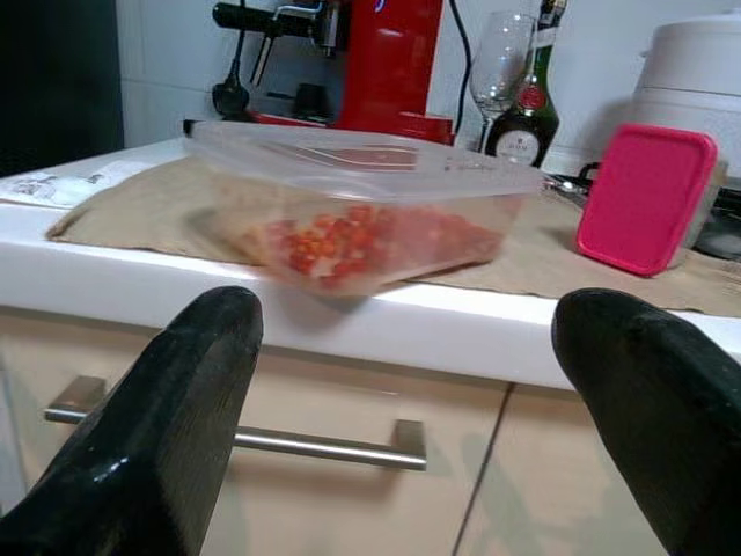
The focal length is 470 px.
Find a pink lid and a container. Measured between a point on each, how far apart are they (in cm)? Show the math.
Pink lid: pixel (654, 174), depth: about 31.0 cm
Container: pixel (349, 213), depth: about 18.8 cm
Difference in the image plane: about 20.3 cm
Depth difference = 31.0 - 18.8 = 12.2 cm
Straight-line distance = sqrt(difference in the image plane^2 + depth difference^2) = sqrt(20.3^2 + 12.2^2) = 23.7 cm
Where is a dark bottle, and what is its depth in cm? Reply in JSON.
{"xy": [521, 136], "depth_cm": 65.0}
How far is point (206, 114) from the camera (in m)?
0.760
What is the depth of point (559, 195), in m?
0.588
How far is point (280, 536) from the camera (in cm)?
32.1
